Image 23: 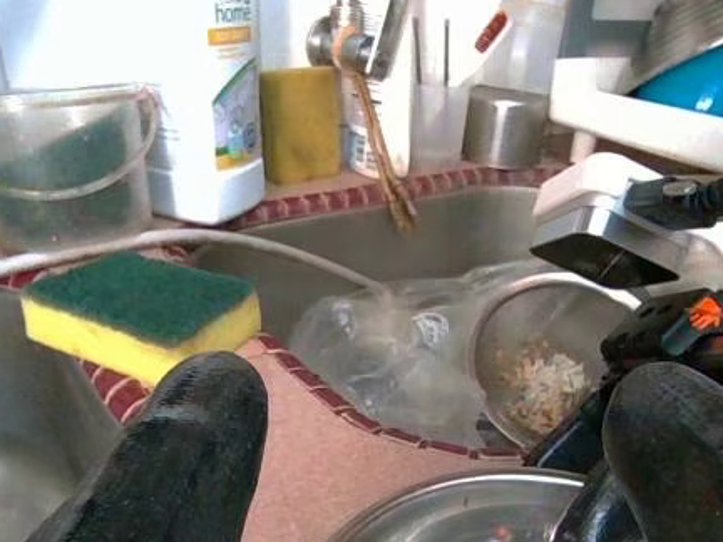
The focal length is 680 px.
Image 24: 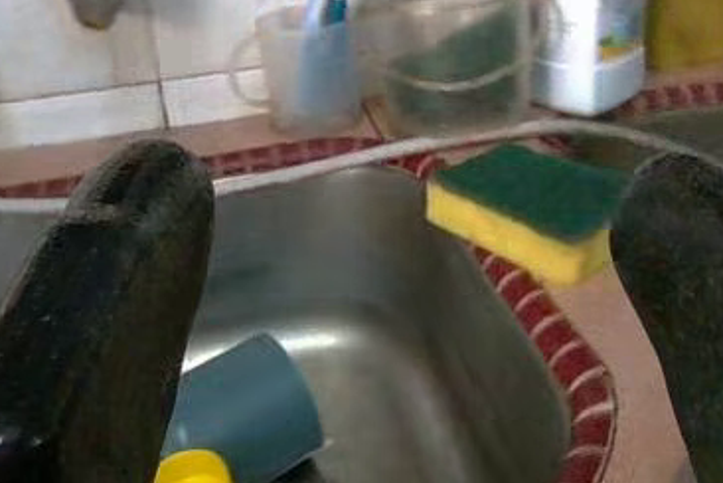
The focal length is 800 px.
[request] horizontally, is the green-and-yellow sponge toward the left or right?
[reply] right
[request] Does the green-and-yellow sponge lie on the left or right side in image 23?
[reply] left
